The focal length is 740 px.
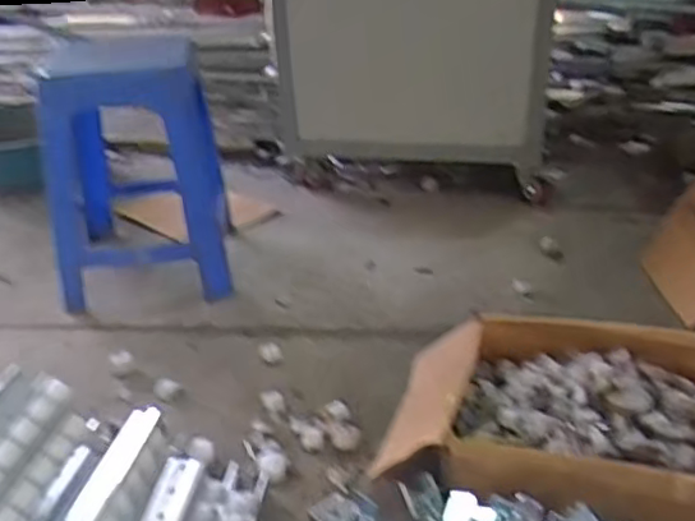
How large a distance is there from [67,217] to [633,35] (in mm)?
1826

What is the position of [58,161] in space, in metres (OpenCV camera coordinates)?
(-0.537, -0.184, 1.379)

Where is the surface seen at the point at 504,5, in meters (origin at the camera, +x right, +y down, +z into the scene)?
(0.357, -0.581, 1.694)

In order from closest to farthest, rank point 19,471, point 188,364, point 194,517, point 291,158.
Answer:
point 19,471
point 194,517
point 188,364
point 291,158

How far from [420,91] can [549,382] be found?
1103mm

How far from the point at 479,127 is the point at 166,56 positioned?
2.716 ft

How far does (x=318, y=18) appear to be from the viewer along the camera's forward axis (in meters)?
1.89

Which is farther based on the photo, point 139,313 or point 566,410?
point 139,313

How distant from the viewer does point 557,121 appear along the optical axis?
246.9 centimetres

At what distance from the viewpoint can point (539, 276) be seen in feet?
5.08

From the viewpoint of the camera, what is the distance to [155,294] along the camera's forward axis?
144.8cm

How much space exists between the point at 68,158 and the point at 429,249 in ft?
2.42

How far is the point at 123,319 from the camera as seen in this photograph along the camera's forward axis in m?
1.39

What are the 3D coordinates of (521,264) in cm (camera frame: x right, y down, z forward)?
(36.3, 0.9, 155.0)

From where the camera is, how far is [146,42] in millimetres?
1491

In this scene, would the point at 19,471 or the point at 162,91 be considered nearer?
the point at 19,471

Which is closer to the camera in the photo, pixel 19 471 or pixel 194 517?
pixel 19 471

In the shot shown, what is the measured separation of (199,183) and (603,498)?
914 millimetres

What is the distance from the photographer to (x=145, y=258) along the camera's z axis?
142.0cm

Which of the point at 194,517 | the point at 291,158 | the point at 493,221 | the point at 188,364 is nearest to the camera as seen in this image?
the point at 194,517

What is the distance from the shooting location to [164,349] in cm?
129.7

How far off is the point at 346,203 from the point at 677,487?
1.24 metres

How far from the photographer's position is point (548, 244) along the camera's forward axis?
5.196 ft
